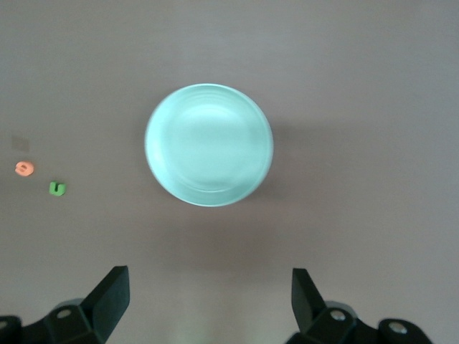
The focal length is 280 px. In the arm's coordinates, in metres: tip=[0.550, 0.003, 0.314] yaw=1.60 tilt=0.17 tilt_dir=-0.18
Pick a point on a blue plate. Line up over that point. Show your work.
Blue plate: at (209, 137)
Going straight down, the gripper lands at: (229, 157)
Offset right in the image ≈ -0.031 m
Offset up in the image ≈ 0.033 m
Image right, in the arm's axes = (cos(yaw), sin(yaw)) = (cos(1.60), sin(1.60)) = (-0.029, 1.000)
Image up, in the arm's axes = (-sin(yaw), cos(yaw)) = (-1.000, -0.029)
Move = offset right × image right + offset up × image up = -0.031 × (-0.029, 1.000) + 0.033 × (-1.000, -0.029) = (-0.032, -0.032) m
Target = tip + move = (0.550, 0.003) + (-0.032, -0.032) = (0.518, -0.029) m
Length of the move = √((-0.032)² + (-0.032)²) = 0.045 m
Lined up before the move (within 0.02 m)? 0.045 ≥ 0.02, so no
